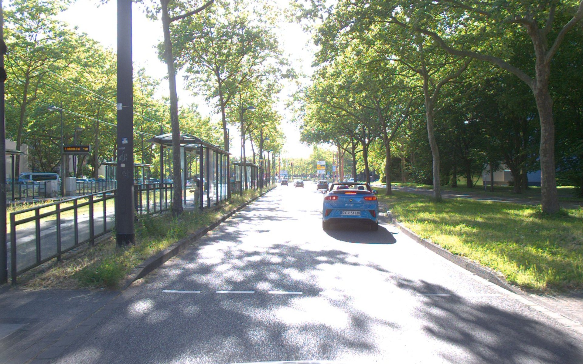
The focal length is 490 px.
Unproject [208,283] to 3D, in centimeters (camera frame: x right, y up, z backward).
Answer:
(-129, -146, -716)

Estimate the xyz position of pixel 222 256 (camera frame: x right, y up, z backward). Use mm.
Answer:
(-1455, -1459, -9697)

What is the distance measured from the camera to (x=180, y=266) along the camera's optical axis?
8531 mm

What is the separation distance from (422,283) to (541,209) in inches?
478

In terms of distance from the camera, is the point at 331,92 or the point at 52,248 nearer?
the point at 52,248

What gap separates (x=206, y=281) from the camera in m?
7.35

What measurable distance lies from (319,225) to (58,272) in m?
10.2

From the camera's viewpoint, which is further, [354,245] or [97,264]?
[354,245]

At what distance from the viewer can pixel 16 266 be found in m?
7.67

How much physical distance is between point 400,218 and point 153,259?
11168 millimetres

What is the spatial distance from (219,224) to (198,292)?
9.63 meters

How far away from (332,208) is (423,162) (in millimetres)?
46781

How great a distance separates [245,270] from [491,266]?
4111 mm

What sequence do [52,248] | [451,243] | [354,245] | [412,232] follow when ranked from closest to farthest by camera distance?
[52,248] → [451,243] → [354,245] → [412,232]

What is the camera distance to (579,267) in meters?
7.70

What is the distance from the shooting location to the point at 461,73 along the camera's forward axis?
3049 cm

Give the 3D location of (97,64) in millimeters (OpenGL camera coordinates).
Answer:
(-11497, 6339, -28407)

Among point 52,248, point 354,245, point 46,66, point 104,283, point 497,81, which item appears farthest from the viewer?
point 497,81

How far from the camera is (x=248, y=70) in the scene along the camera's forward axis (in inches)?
1096

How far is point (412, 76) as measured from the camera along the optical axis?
3475cm

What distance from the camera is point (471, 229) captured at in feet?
42.3

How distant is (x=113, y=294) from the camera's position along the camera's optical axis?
6.38m
